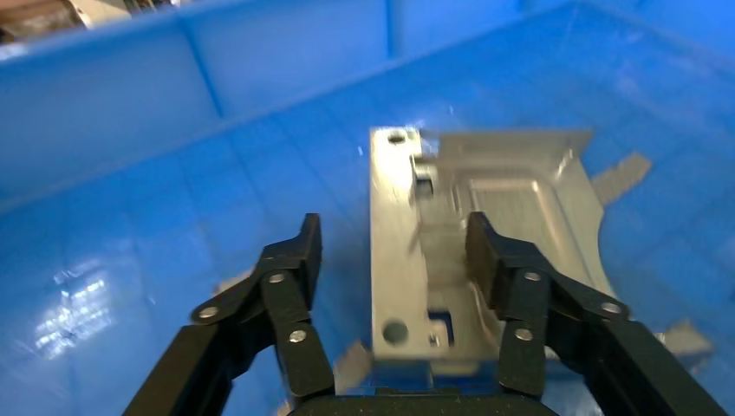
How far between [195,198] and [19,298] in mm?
134

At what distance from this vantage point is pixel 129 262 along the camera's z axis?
0.277m

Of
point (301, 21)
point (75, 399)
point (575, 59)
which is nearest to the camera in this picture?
point (75, 399)

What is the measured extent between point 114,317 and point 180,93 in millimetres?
198

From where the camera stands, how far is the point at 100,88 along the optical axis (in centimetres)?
30.4

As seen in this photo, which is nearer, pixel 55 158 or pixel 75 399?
pixel 75 399

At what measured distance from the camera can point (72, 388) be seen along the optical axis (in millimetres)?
218

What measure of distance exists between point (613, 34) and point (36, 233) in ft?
2.107

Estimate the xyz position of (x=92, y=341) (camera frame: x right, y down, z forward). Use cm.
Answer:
(-17.5, 8.2, 23.7)

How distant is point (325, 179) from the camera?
1.053 feet

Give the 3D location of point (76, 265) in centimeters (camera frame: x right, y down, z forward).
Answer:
(-21.7, 3.9, 27.8)

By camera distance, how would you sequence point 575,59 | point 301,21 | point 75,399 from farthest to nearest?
point 575,59 → point 301,21 → point 75,399

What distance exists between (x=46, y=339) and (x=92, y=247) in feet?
0.241

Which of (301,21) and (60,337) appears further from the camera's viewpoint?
(301,21)

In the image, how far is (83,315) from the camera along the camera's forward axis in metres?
0.250

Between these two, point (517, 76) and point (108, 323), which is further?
point (517, 76)

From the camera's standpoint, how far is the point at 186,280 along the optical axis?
0.262 m

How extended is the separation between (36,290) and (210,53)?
226 millimetres

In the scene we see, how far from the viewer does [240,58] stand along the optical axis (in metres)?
0.343

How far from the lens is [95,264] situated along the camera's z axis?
0.278m

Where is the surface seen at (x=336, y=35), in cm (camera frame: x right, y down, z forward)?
(-3.2, -17.7, 37.5)

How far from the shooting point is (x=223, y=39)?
0.325 m

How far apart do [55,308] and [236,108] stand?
22.1 cm
